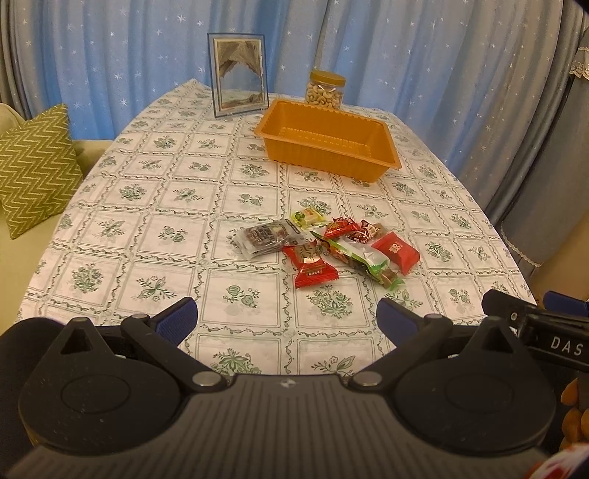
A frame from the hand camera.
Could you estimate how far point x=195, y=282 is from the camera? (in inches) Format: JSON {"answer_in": 12.0}
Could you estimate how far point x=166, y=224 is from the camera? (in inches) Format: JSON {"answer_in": 14.2}
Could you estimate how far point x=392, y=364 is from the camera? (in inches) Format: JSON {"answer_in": 2.6}
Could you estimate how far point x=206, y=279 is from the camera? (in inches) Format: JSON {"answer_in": 12.2}
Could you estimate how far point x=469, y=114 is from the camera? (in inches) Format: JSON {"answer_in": 35.2}
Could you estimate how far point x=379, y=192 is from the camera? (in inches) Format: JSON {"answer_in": 19.7}
